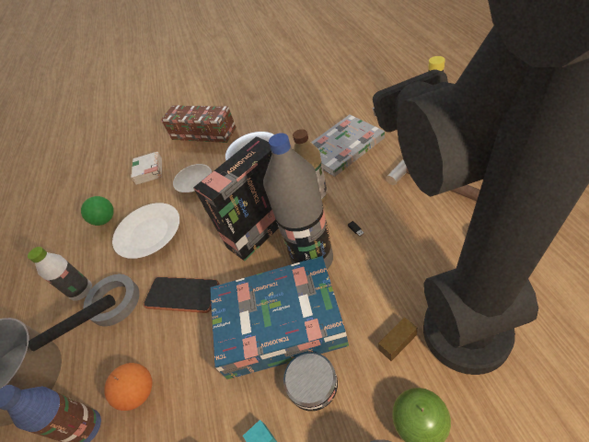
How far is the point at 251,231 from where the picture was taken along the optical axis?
808 mm

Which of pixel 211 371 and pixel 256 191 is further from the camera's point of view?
pixel 256 191

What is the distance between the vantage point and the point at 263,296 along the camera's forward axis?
2.282 feet

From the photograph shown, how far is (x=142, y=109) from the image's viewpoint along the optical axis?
134.2 centimetres

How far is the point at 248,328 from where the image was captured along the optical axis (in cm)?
66.2

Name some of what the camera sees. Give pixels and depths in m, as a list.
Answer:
- box [199,123]: 1.094 m
- book [346,143]: 0.983 m
- bottle [296,203]: 0.616 m

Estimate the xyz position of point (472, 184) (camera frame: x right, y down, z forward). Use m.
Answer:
(0.388, -0.079, 0.847)

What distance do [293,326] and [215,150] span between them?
2.081 feet

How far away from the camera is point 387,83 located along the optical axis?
115.2 centimetres

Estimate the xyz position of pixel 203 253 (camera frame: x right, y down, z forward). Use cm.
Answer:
(-20.3, 7.3, 87.2)

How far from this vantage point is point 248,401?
0.647 metres

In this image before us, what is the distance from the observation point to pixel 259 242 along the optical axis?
844 mm

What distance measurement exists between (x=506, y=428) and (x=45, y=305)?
0.919 m

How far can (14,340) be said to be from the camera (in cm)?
79.2

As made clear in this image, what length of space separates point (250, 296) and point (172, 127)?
662mm

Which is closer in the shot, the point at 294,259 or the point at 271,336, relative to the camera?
the point at 271,336

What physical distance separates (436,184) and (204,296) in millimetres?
552

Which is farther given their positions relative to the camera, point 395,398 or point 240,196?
point 240,196
